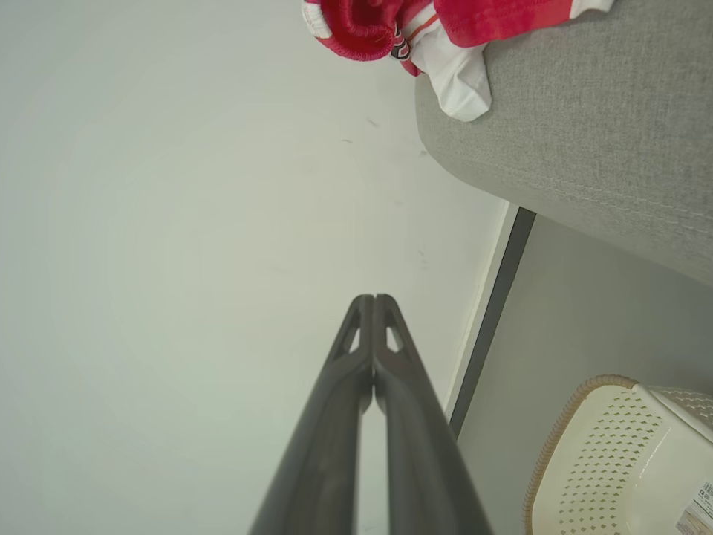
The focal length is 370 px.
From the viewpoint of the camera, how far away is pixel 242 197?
2.011 feet

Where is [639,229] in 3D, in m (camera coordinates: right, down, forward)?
(0.148, -0.020, 0.177)

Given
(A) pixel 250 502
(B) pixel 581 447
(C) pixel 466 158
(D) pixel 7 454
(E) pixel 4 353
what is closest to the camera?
(C) pixel 466 158

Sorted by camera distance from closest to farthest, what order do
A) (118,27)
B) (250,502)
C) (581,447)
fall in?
(581,447) < (118,27) < (250,502)

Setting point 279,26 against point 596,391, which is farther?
point 279,26

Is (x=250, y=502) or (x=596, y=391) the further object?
(x=250, y=502)

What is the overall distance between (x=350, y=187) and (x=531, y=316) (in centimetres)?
42.4

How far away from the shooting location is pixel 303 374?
76.4 centimetres

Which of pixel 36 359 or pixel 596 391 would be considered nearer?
pixel 596 391

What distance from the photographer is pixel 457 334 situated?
775 mm

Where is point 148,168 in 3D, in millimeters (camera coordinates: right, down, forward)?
(-315, -149, 577)

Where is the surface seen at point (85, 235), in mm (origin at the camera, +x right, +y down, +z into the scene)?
(-429, -49, 599)

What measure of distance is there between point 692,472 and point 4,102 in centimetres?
99.9

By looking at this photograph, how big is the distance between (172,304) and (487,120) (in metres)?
0.611

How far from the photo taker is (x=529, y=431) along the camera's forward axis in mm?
642

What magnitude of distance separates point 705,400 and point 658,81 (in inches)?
15.67

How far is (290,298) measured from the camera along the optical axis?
27.33 inches

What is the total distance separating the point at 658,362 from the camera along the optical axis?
427mm

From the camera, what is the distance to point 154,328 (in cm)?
68.1

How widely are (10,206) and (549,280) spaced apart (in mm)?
886

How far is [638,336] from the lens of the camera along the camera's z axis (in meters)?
0.458

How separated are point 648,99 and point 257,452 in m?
0.937

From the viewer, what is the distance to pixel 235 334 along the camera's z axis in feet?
2.327
